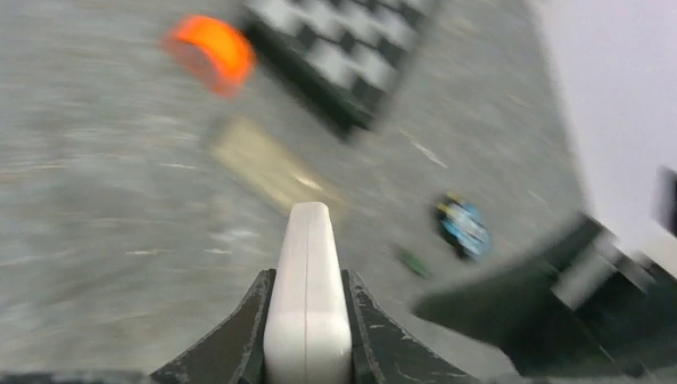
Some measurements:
depth to the white remote at pixel (307, 346)	0.088 metres
camera range to the spot at pixel (306, 365)	0.087 metres
straight-line distance the white remote at pixel (307, 346) to the spot at pixel (31, 248)	0.294 metres
proximity winner the spot at pixel (496, 121) vs the spot at pixel (44, 172)	the spot at pixel (44, 172)
farther-by the spot at pixel (580, 19) vs the spot at pixel (31, 248)	0.552 metres
straight-line distance the spot at pixel (580, 19) to the spot at pixel (44, 172)	0.854 metres
viewer distance to the spot at pixel (593, 74)	0.840 metres
est. distance the spot at pixel (306, 365) to the spot at pixel (522, 131)	0.716 metres
